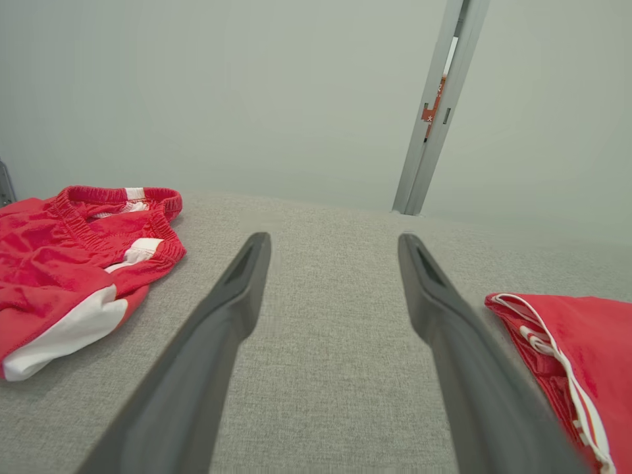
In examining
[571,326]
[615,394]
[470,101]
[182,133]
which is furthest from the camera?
[182,133]

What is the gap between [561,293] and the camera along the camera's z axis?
0.342 m

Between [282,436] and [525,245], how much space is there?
0.415m

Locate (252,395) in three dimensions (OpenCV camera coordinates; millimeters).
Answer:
(-41, 102, 209)

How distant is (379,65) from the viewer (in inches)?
25.12

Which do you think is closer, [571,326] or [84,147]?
[571,326]

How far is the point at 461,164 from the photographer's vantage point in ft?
2.417

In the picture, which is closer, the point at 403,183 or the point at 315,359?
the point at 315,359

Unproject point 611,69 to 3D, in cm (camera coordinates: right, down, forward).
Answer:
(61.9, -35.0, 61.9)

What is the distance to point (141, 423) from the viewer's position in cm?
5.4

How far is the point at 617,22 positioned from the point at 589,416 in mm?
787

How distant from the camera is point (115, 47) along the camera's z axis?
0.633 meters

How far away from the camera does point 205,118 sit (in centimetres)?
70.1

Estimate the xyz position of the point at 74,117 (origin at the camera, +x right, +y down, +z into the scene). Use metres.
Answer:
(-0.541, -0.268, 0.706)

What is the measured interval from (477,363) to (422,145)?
728mm

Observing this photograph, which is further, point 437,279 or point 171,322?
point 171,322

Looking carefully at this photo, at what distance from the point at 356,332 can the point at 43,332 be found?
20.7 cm

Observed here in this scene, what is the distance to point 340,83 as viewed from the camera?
658mm

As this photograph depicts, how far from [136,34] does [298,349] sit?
0.707 meters

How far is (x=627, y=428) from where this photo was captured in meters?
0.191

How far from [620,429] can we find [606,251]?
0.391 meters

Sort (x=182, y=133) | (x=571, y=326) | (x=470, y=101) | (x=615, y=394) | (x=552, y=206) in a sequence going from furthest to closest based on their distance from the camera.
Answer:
(x=552, y=206) → (x=182, y=133) → (x=470, y=101) → (x=571, y=326) → (x=615, y=394)

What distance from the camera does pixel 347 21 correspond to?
60.1cm
